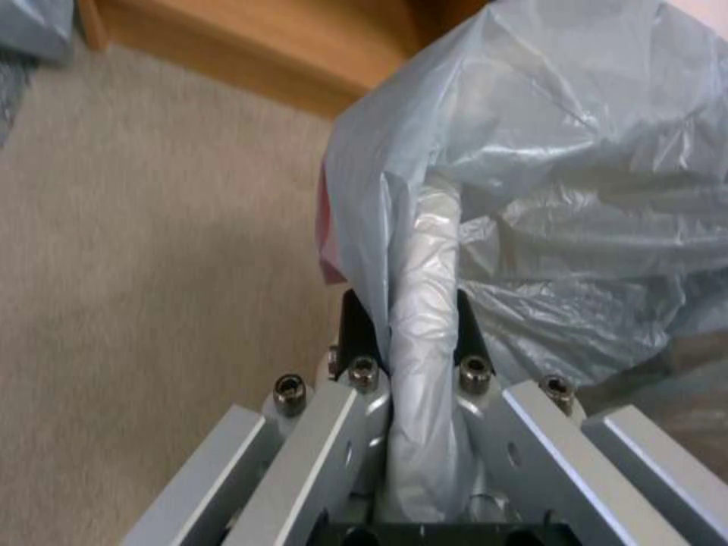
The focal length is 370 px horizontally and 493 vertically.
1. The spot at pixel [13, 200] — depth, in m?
Approximately 0.31 m
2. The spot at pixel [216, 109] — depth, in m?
Approximately 0.40 m
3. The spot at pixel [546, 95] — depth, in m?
Approximately 0.12 m
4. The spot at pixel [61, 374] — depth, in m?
Approximately 0.29 m
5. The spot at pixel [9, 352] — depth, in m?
Approximately 0.28 m
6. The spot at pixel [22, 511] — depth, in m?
Approximately 0.25 m
